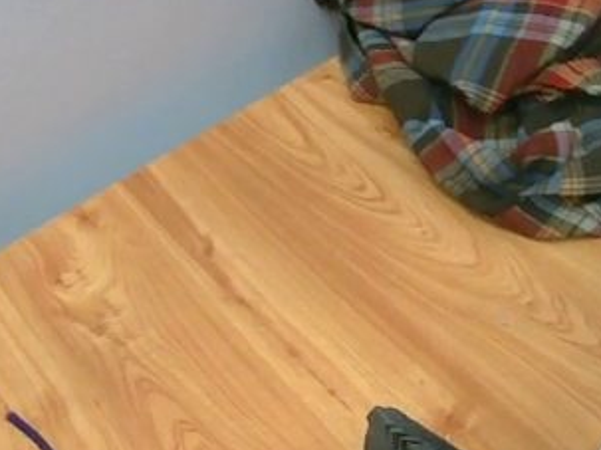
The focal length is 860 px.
the point at column 52, row 236 distance to camera ... 24.6 in.
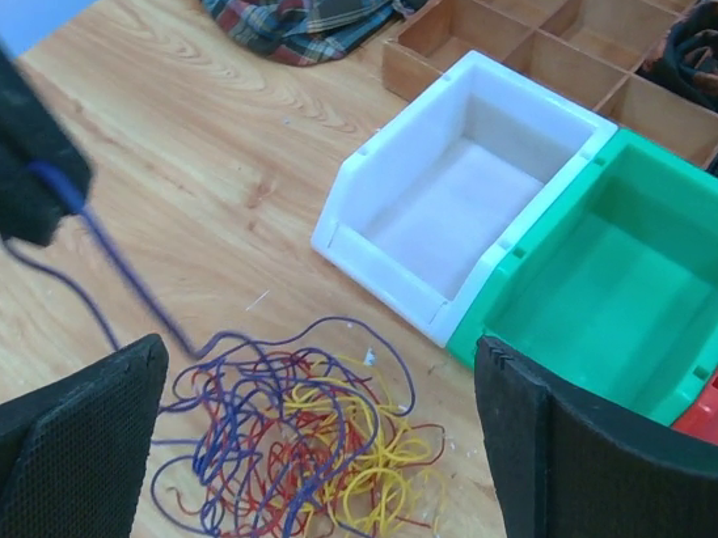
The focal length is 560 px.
the point at column 439, row 162 distance to camera ... 18.3 in.
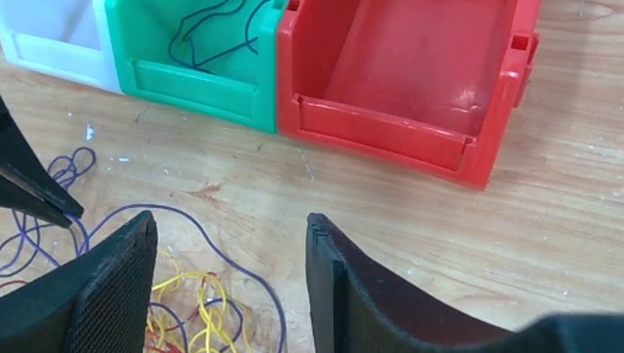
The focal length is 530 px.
the point at column 330, row 26 distance to camera ... 12.7 in.
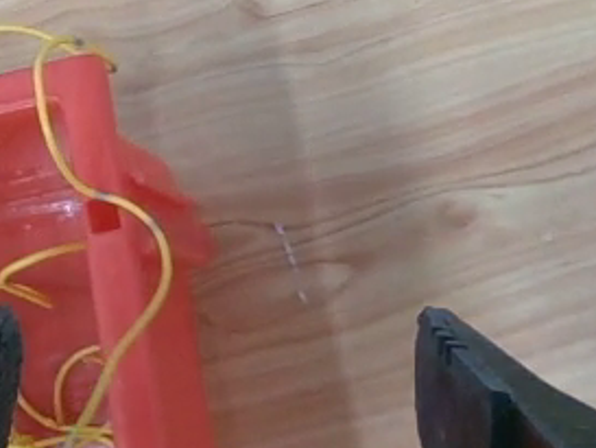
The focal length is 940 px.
the point at column 398, row 210 distance to camera ... 10.2 in.
